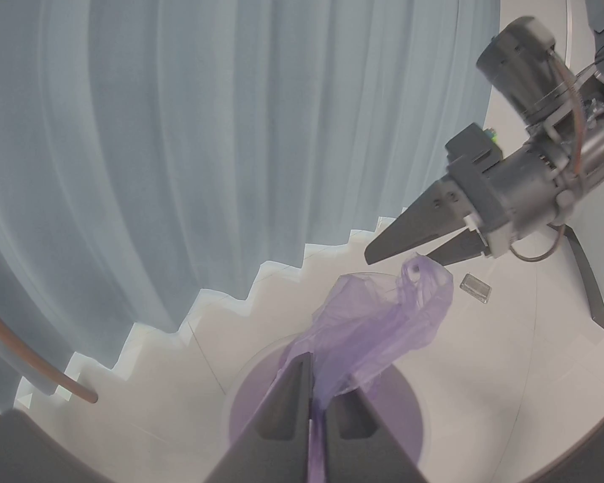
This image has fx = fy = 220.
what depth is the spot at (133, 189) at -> I'd say 31.7 cm.
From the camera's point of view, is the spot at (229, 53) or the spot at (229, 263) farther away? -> I'd go with the spot at (229, 263).
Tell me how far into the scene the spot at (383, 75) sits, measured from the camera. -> Maybe 53.1 cm.
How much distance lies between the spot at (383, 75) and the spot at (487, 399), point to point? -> Roughly 93.6 cm.
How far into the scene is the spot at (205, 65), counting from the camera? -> Depth: 26.3 cm.
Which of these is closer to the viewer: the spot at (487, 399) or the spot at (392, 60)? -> The spot at (487, 399), I think.
